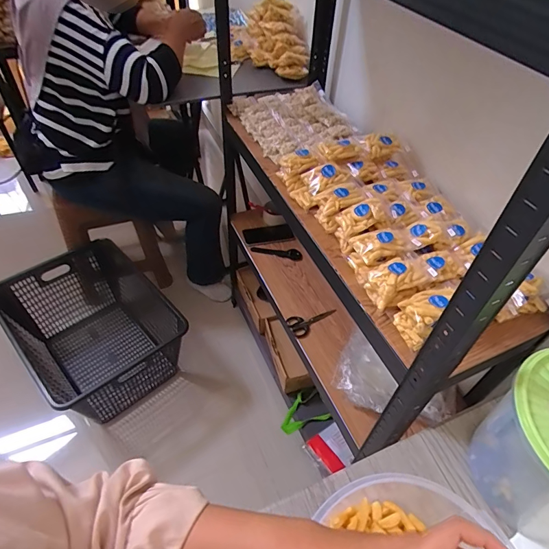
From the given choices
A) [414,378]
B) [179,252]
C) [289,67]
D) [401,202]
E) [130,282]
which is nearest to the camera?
[414,378]

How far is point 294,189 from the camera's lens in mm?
854

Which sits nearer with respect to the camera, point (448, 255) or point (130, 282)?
point (448, 255)

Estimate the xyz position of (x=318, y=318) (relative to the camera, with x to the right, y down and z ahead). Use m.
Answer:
(0.126, 0.125, 1.083)

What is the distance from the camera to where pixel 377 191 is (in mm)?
773

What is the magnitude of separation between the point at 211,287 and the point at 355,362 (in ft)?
3.29

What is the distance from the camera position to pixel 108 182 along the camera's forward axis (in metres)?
1.35

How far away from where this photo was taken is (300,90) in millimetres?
1141

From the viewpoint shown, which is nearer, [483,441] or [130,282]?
[483,441]

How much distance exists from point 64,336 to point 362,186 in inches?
55.33

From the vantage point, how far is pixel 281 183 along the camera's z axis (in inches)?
34.44

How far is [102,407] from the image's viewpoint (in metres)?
1.37

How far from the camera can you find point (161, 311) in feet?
5.32

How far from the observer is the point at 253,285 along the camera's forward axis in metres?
1.55

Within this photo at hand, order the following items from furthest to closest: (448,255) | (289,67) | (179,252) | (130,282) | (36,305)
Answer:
(179,252)
(130,282)
(36,305)
(289,67)
(448,255)

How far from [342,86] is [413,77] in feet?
0.68

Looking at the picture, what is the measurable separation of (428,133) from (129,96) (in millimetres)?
817

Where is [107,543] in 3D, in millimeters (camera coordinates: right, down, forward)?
(-124, 201, 287)

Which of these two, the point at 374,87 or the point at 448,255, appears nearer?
the point at 448,255

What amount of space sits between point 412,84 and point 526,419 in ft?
2.97

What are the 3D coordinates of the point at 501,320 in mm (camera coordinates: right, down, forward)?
(379, 76, 613)

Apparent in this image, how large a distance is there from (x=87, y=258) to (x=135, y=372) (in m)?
0.52

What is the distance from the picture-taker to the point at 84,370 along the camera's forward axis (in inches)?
63.14
